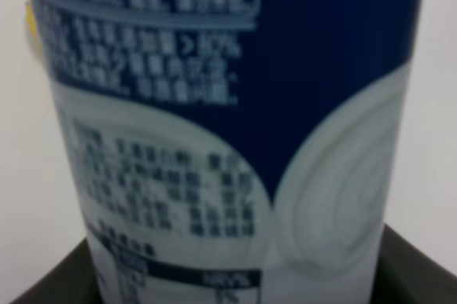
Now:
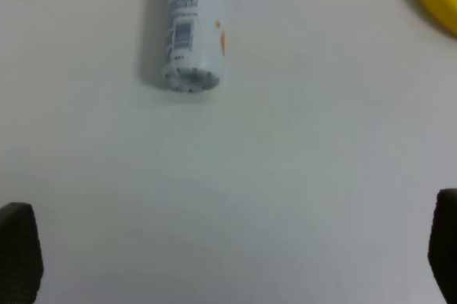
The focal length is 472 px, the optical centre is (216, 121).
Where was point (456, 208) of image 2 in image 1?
on the gripper
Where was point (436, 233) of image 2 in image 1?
on the gripper
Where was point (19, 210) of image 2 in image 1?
on the gripper
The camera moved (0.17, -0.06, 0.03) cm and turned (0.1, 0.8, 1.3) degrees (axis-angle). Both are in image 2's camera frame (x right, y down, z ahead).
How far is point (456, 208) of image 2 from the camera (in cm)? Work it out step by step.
In image 1: it moves with the camera, so can't triangulate
Depth by eye ≈ 11.0 cm
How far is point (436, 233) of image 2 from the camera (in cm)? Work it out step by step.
In image 1: it moves with the camera, so can't triangulate
Depth by eye ≈ 11.8 cm
